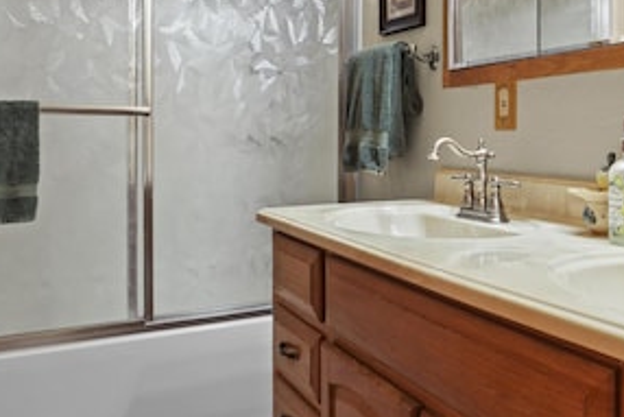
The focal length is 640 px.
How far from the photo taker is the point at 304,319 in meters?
1.46

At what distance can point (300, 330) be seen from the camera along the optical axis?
4.91ft

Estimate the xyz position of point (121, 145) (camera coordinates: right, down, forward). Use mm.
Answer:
(-598, -218, 2257)

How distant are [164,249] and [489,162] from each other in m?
1.19

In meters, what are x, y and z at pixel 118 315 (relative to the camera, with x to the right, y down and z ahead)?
(-0.59, 0.33, 2.30)

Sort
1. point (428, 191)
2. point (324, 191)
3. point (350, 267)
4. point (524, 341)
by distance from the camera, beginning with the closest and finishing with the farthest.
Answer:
point (524, 341) < point (350, 267) < point (428, 191) < point (324, 191)

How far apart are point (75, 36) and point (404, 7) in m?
1.04

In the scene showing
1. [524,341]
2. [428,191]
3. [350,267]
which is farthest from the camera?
[428,191]

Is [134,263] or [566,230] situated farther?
[134,263]

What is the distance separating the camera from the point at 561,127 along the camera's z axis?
1.42 m

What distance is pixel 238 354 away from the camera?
7.78 ft

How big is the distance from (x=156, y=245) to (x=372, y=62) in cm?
94

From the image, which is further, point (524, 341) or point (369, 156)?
point (369, 156)

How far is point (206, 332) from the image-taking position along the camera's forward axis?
7.67 feet

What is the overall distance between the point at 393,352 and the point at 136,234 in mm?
1429

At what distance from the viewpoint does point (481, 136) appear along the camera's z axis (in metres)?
1.73

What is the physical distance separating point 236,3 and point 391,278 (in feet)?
5.19

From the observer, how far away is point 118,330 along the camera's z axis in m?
2.28

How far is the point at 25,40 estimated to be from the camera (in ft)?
7.00

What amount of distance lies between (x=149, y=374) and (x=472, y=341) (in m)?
1.64

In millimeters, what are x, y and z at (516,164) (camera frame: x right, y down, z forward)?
(523, -111, 1579)

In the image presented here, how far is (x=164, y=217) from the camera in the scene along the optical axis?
2324 millimetres
